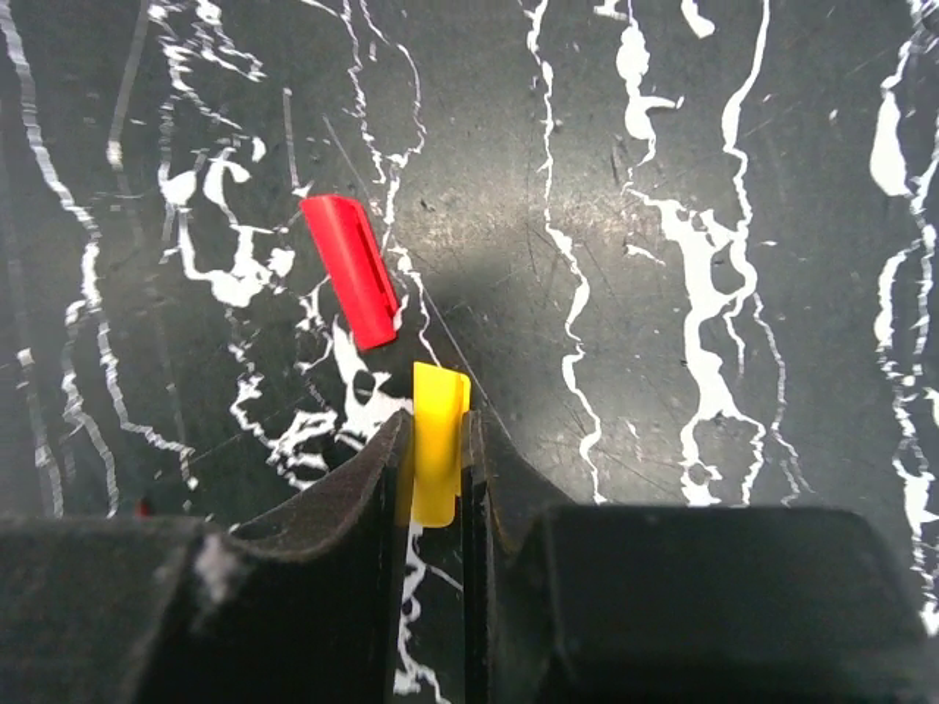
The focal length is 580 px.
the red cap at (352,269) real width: 1.5 centimetres
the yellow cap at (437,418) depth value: 14.6 centimetres
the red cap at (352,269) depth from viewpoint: 14.9 centimetres
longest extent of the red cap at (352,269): 4.1 centimetres
